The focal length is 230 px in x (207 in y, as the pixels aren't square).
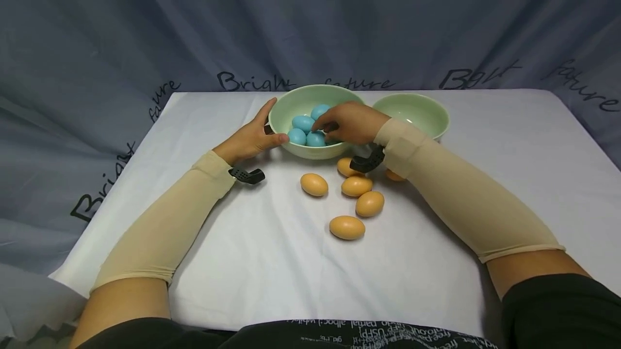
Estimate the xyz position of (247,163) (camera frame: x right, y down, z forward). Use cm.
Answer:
(-12.3, -2.8, 50.5)

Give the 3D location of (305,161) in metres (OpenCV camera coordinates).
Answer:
(0.003, -0.032, 0.499)

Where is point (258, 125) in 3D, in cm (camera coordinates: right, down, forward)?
(-8.9, -10.9, 45.6)

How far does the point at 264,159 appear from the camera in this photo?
0.508m

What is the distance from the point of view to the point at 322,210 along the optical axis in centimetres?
42.7

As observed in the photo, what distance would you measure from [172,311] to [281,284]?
17.1cm

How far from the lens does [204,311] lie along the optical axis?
34.5 centimetres

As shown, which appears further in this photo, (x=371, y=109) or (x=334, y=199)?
(x=334, y=199)

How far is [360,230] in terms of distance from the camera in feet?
1.250

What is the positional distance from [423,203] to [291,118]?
1.104ft

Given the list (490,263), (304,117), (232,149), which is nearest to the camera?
(490,263)

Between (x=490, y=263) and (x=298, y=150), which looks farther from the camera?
(x=298, y=150)

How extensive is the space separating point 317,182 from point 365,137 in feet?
0.422

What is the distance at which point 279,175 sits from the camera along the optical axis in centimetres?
47.7

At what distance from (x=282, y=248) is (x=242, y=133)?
250mm

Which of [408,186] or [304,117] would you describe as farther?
[304,117]

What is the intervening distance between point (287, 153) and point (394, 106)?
0.254 m

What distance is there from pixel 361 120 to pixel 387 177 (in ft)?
0.498

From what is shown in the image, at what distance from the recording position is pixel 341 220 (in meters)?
0.385

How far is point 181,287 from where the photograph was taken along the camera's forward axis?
370 mm

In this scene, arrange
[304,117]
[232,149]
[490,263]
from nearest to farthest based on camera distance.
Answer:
[490,263] < [232,149] < [304,117]

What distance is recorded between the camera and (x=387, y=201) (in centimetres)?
43.4

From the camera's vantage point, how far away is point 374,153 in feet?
1.239
